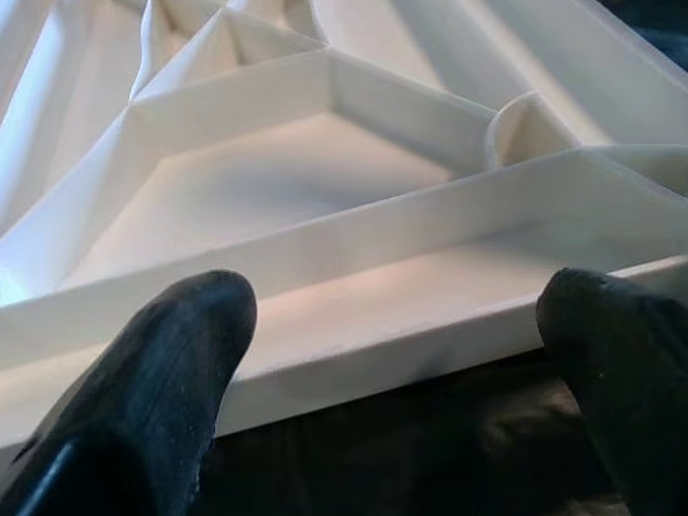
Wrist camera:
1. From this vantage point, how far off is the spot at (468, 360)? A rough figure will do.
128 mm.
2. Distance from the spot at (497, 425) to the spot at (364, 406)? A rough figure will do.
34 mm.
3. Please tell me whether the spot at (173, 341) or the spot at (503, 428) is farther from the camera.
The spot at (503, 428).
4. Of the two, the spot at (433, 351) and the spot at (236, 334), which is closest to the camera?
The spot at (236, 334).
5. How far does the spot at (503, 428) sit from the spot at (173, 341)? A rough figure will do.
85 mm.
6. the depth at the spot at (364, 406)? A rough figure will do.
132 mm.
7. Compute the norm of the vector from the spot at (236, 334) to the spot at (468, 360). A rough figure will do.
65 mm.
